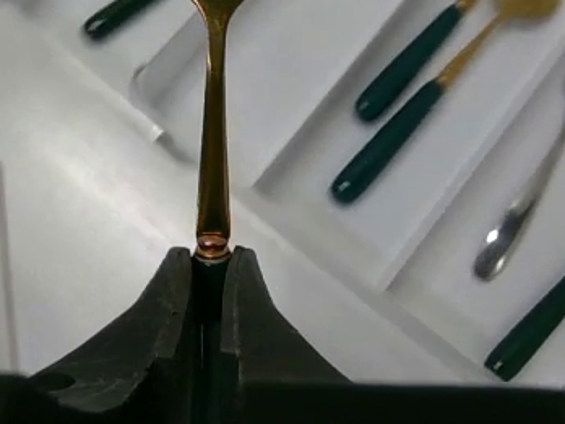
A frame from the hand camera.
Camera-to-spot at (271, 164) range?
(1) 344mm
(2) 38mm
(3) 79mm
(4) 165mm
(1) 344mm

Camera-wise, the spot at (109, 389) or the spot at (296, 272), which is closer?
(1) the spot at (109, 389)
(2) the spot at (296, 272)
(1) the spot at (109, 389)

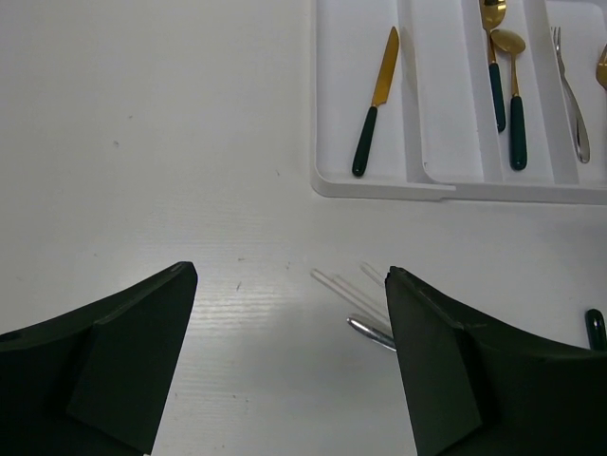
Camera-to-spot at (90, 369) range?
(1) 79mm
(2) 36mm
(1) 79mm

